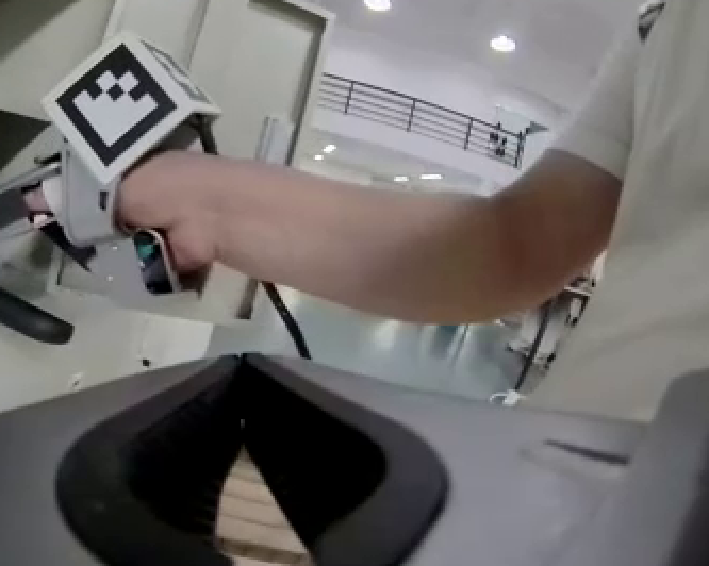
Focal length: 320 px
Estimate how far from the lens point (45,152) is.
A. 0.10 m
B. 0.22 m

B

Please identify which of point (107,352) and point (356,160) is nearest the camera.
A. point (356,160)
B. point (107,352)

B

Measure how far point (356,160) and point (499,81) are from each other.
A. 2.49 m
B. 3.77 m

B

